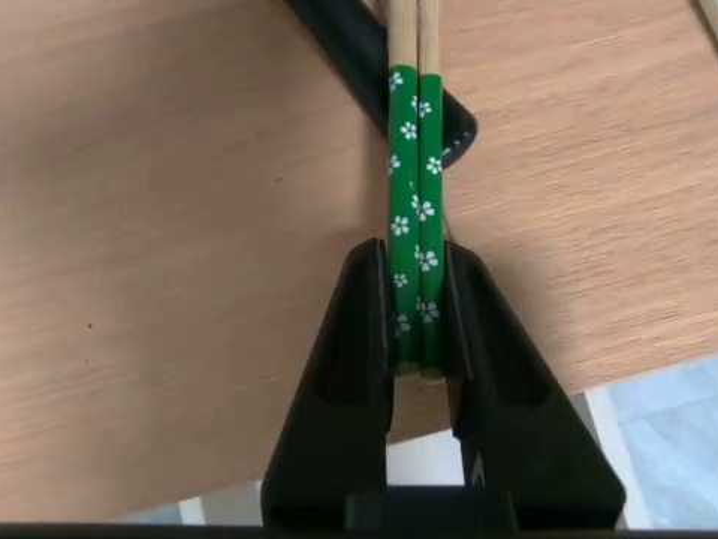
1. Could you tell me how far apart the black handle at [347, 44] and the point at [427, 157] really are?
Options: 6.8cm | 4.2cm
4.2cm
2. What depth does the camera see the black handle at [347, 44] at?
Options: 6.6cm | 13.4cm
13.4cm
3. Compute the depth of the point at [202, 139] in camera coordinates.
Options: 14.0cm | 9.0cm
14.0cm
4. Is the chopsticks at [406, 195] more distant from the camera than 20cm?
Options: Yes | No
No
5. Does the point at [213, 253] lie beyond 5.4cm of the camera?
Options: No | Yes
Yes
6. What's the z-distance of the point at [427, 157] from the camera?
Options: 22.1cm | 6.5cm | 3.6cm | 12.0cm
12.0cm
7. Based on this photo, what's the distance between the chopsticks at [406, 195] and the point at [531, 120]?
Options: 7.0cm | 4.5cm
4.5cm
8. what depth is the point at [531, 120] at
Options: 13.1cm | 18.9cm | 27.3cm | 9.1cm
13.1cm
